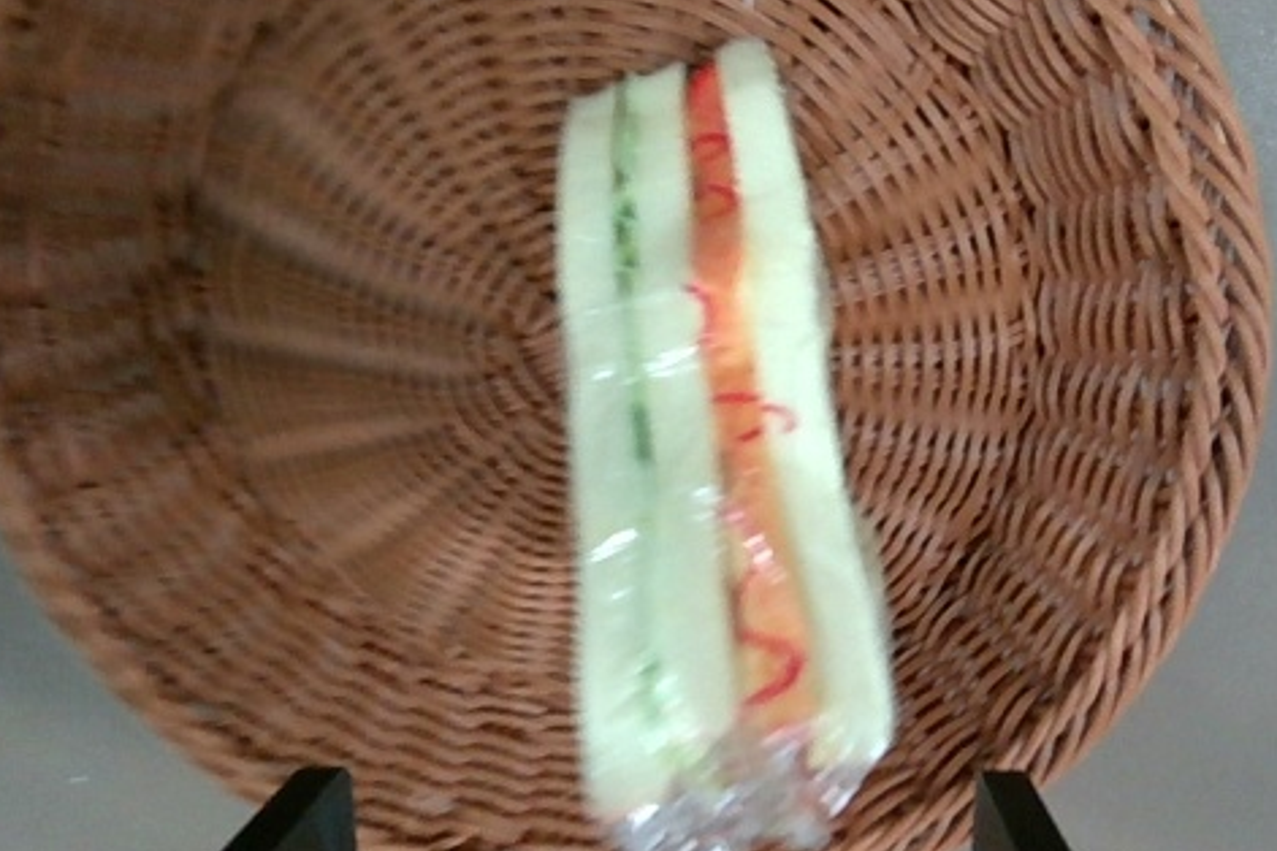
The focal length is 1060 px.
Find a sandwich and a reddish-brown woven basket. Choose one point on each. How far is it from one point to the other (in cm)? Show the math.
Sandwich: pixel (708, 443), depth ≈ 18.5 cm
Reddish-brown woven basket: pixel (204, 302), depth ≈ 27.2 cm
Offset across the image ≈ 13.9 cm
Depth offset = 27.2 − 18.5 = 8.7 cm
Distance = √(offset across the image² + depth offset²) = √(13.9² + 8.7²) = 16.4 cm
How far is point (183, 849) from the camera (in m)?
0.352
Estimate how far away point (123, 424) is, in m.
0.266
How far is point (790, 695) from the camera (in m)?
0.171
